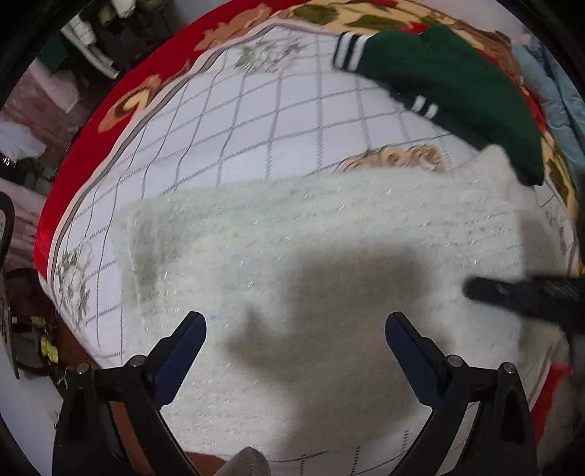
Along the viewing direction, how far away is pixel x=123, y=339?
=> 17.9 centimetres
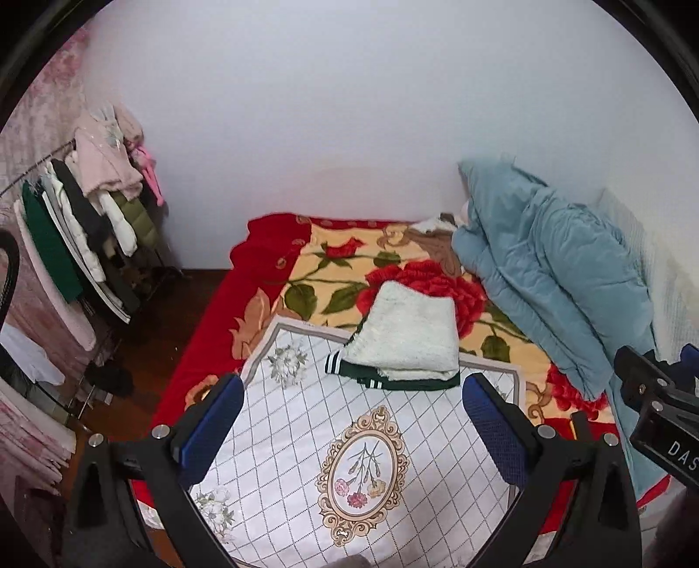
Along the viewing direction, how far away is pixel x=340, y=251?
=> 116.2 centimetres
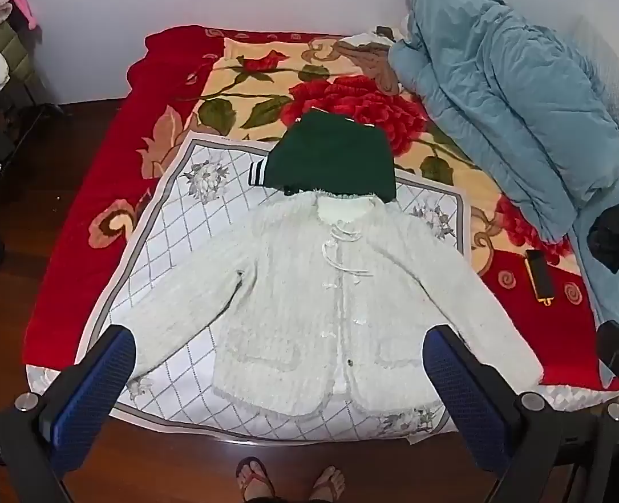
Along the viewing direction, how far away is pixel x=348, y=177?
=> 87.4 centimetres
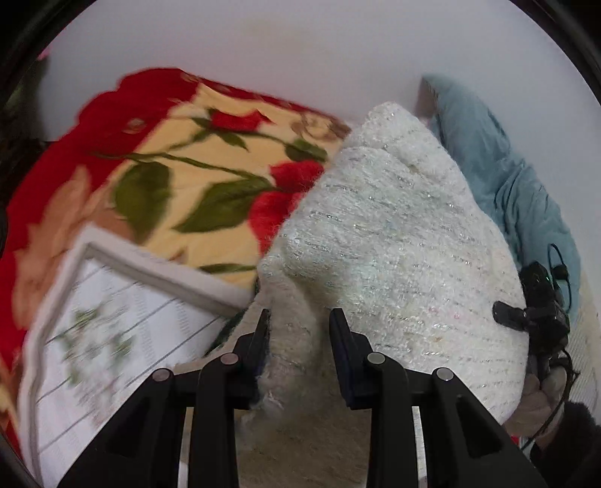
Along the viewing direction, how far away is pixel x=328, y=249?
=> 14.8 centimetres
